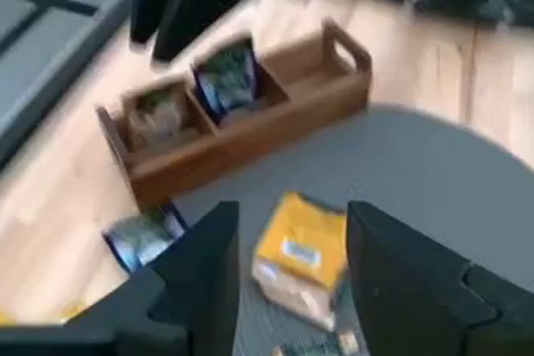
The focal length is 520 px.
Operator: What about the yellow packet @ (x=302, y=245), within 9 in of the jaw tips? (yes/no)
Robot: No.
Operator: How far ahead of the fingertips, along the approach axis, is the wooden tray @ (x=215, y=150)?
Robot: ~12.1 in.
Operator: Operator check: the wooden tray left or right of TCP?
Robot: Left.
